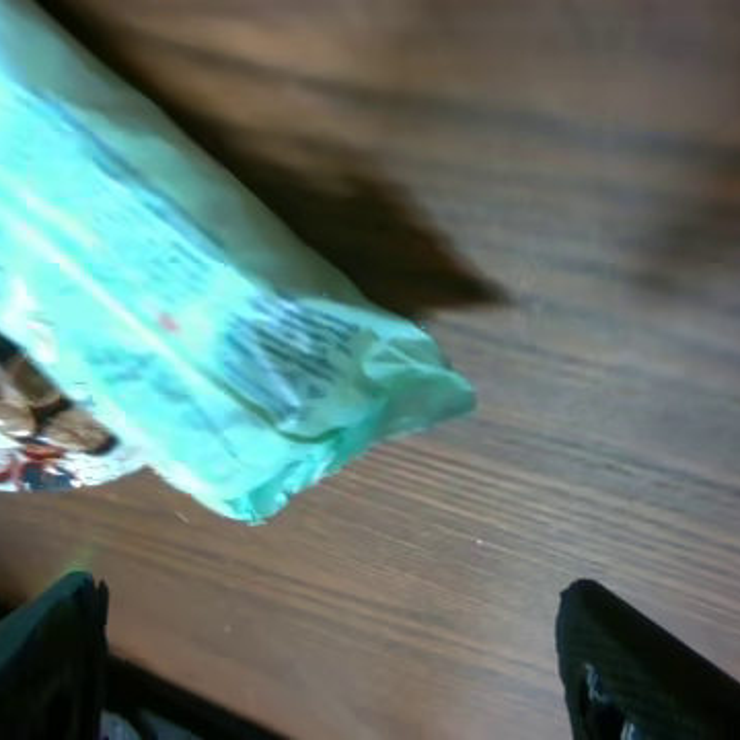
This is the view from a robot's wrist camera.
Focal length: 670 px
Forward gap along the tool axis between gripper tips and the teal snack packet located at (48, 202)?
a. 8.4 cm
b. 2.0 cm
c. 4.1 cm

c.

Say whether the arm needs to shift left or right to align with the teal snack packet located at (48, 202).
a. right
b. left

b.

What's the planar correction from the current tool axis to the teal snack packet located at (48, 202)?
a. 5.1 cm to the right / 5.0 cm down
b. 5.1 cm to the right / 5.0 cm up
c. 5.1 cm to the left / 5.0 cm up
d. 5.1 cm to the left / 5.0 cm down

c.

